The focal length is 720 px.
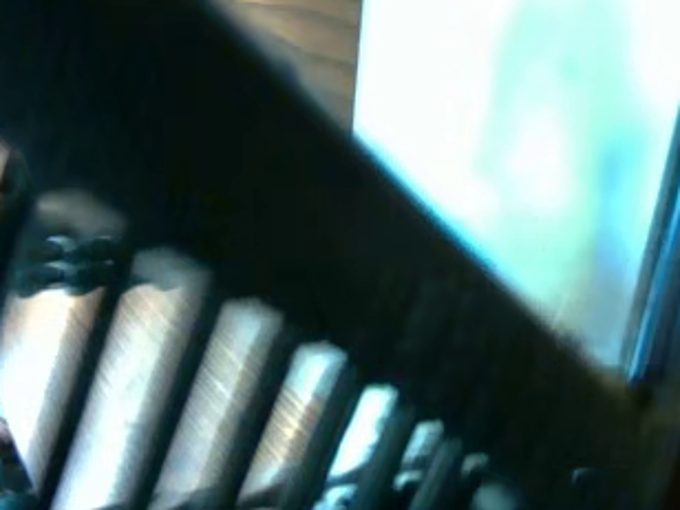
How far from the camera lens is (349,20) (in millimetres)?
139

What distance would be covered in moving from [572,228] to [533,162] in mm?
12

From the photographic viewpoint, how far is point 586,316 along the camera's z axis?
0.093m

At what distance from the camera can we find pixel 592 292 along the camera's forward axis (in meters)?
0.091

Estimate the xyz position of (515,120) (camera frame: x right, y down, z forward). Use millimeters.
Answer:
(25, -19, 101)

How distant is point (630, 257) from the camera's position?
0.084 metres

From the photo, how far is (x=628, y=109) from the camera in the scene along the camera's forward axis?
0.082m

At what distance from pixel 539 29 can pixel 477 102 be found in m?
0.016

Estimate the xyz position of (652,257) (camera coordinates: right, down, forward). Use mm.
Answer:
(32, 0, 70)

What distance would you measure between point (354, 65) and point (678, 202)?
0.275ft

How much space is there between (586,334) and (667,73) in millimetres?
35

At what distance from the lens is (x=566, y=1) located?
0.090 metres

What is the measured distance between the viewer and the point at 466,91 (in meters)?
0.111

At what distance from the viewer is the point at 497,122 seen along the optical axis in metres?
0.105

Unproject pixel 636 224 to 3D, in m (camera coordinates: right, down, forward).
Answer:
(0.036, -0.004, 0.082)

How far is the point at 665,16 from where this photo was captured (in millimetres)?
77
